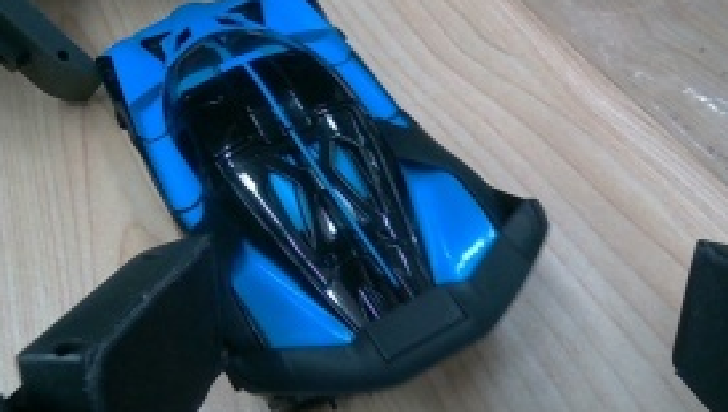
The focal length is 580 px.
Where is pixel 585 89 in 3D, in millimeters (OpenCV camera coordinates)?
(70, -37, 182)

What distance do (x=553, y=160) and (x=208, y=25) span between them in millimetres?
104

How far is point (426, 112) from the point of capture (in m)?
0.180

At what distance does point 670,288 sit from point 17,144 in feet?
0.630

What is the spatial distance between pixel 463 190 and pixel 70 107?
0.138 m

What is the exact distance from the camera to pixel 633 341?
0.427 feet

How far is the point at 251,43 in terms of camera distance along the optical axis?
15.1cm

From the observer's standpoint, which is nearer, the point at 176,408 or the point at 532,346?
the point at 176,408

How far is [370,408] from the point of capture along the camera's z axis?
0.411 feet

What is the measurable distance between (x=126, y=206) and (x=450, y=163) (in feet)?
0.310

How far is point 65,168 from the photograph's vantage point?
17.6 cm

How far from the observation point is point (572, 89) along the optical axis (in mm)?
182

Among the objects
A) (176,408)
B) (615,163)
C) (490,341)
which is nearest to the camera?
(176,408)

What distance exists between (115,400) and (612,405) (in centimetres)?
10.3

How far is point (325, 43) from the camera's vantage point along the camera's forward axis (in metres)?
0.160

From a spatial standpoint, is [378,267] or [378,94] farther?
[378,94]

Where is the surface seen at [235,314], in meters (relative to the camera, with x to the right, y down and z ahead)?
(-0.023, 0.019, 0.102)

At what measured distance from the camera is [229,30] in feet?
0.519

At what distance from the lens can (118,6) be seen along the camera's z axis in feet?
0.739

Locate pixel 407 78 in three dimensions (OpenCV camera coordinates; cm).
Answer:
(1.5, -4.1, 19.0)

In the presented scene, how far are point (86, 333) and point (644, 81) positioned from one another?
6.96 inches

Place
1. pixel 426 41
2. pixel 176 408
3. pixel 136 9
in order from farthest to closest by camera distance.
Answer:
pixel 136 9 > pixel 426 41 > pixel 176 408

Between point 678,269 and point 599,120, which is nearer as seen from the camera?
point 678,269
